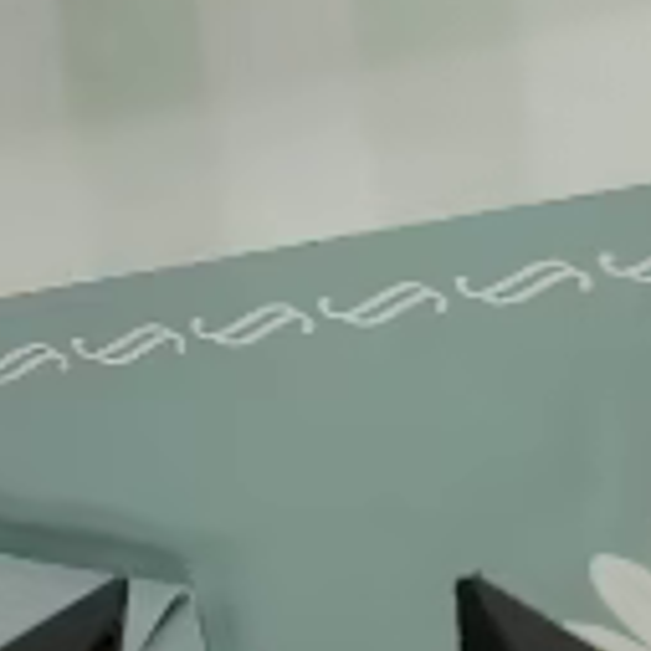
- The spot at pixel (212, 612) closer than 8 in to the lens? Answer in JSON.
- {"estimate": false}
- How long would a straight line from the spot at pixel (253, 187) to the spot at pixel (515, 351) be in inches? Answer in JSON.
- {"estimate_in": 3.2}
- From where this photo was taken, how far away is the spot at pixel (320, 510) in inches? Answer in JSON.
- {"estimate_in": 12.4}
- how far the spot at pixel (146, 402) from the spot at pixel (212, 612)
(Unit: inches) Answer in JSON.
- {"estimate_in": 2.4}
- How far does the camera sit from the spot at pixel (253, 187) in inches? Answer in JSON.
- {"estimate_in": 12.5}
- So how far is the spot at pixel (320, 510) from the spot at pixel (648, 530) in inches? Answer in JSON.
- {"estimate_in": 3.3}
